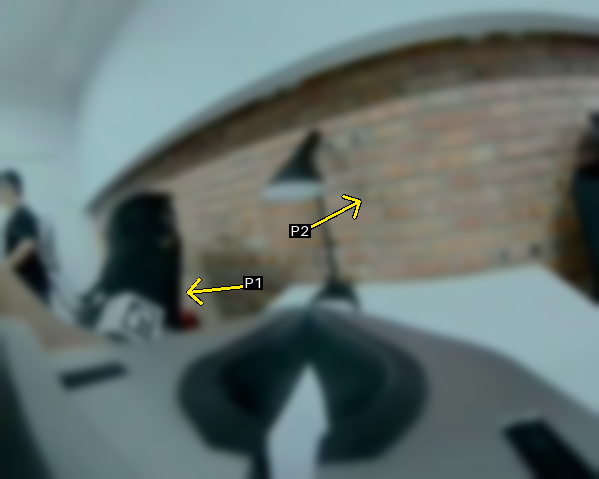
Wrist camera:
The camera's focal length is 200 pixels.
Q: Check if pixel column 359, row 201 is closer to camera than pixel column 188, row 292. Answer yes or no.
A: yes
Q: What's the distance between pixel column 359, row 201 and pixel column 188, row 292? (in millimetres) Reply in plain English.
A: I'd say 1082 mm.
